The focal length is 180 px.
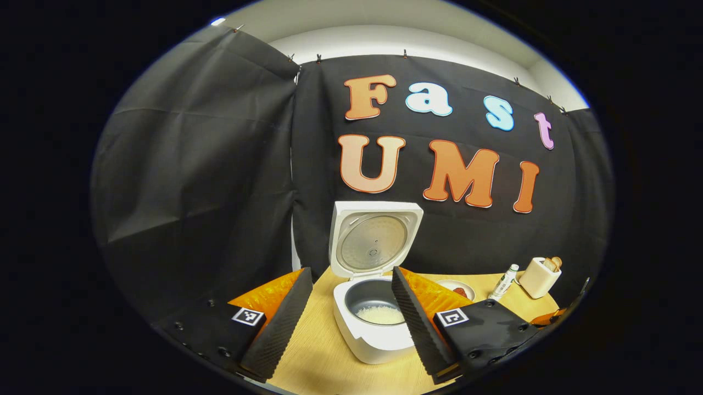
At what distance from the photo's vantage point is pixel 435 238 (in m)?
0.759

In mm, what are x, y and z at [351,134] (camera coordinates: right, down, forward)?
(-4, -369, 836)

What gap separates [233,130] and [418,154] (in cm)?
82.5

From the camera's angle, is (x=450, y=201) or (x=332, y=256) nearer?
(x=332, y=256)

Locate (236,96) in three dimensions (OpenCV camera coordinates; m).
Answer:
(-0.509, -0.507, 0.519)

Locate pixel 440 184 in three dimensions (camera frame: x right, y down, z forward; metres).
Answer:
(0.404, -0.073, 0.730)

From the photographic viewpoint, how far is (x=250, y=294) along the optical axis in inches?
3.46

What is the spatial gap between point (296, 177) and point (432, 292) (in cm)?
94.4

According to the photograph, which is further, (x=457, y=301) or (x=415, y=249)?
(x=415, y=249)

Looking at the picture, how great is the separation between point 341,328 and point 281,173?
83.6 centimetres

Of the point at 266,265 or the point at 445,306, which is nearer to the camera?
the point at 445,306

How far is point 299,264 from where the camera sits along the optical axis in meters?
1.015

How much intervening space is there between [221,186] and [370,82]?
94.6 centimetres

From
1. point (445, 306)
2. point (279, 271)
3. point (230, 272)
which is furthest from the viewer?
point (279, 271)

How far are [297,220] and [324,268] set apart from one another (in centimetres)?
38.7

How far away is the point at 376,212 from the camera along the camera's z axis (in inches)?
14.10

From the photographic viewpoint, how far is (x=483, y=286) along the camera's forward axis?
0.527 metres

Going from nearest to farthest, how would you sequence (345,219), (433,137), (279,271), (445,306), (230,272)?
1. (445,306)
2. (345,219)
3. (230,272)
4. (433,137)
5. (279,271)

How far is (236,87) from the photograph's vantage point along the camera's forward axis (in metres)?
0.500

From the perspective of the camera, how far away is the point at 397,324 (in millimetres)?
287

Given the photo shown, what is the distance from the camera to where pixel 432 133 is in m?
0.721

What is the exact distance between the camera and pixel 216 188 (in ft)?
1.658

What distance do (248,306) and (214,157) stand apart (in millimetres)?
654
